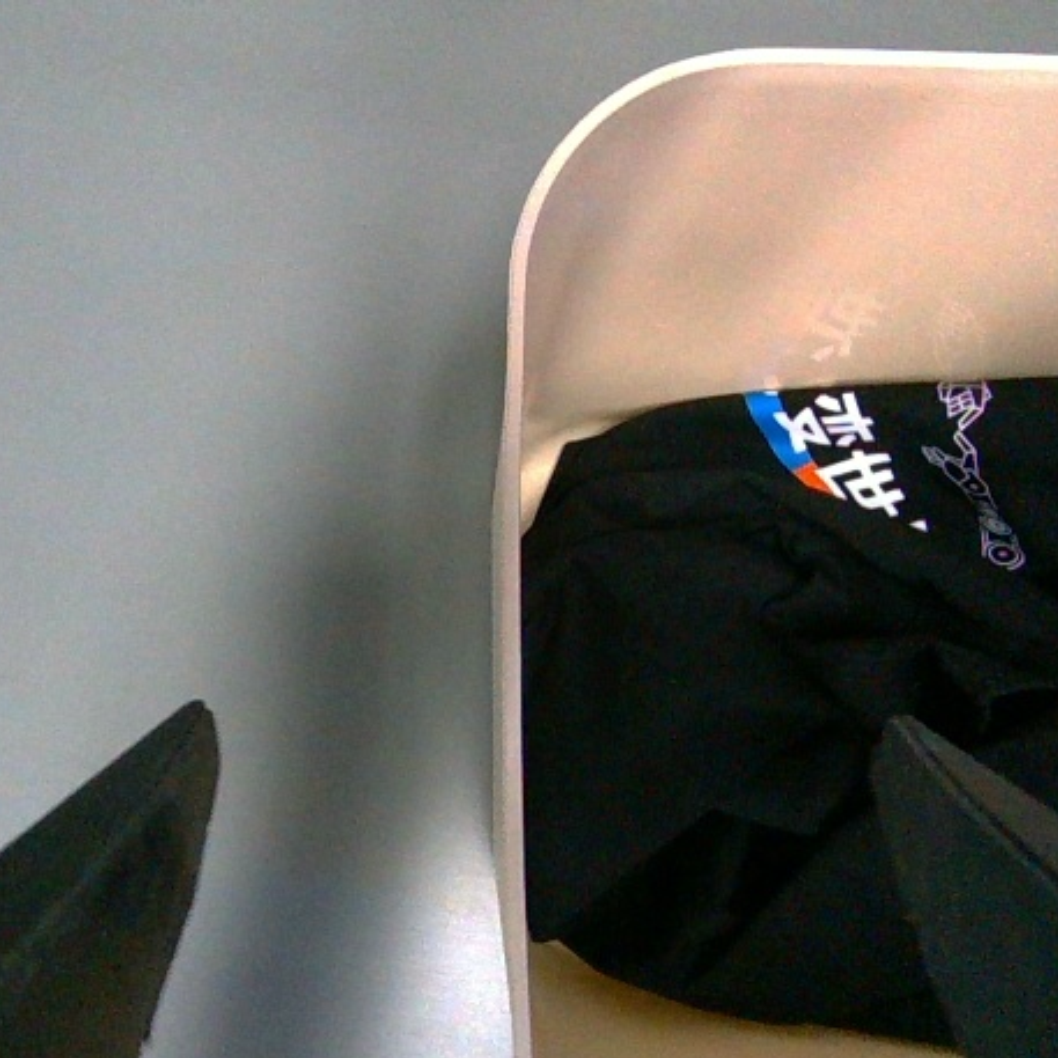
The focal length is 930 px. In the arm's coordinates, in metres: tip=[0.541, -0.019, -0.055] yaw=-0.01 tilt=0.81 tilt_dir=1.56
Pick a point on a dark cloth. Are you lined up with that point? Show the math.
Dark cloth: pixel (980, 566)
Spot straight below the gripper: (467, 810)
Error right in the picture ≈ 0.182 m
Error up in the picture ≈ 0.086 m
Picture right, in the arm's axes = (cos(yaw), sin(yaw)) = (cos(-0.01), sin(-0.01)) = (1.000, -0.010)
Picture up, in the arm's axes = (-sin(yaw), cos(yaw)) = (0.010, 1.000)
Move = error right · picture right + error up · picture up = 0.182 · (1.000, -0.010) + 0.086 · (0.010, 1.000) = (0.183, 0.084) m
Target = tip + move = (0.541, -0.019) + (0.183, 0.084) = (0.724, 0.065) m
Distance to move = √(0.183² + 0.084²) = 0.201 m
Lined up (within 0.02 m)? 0.201 ≥ 0.02, so no
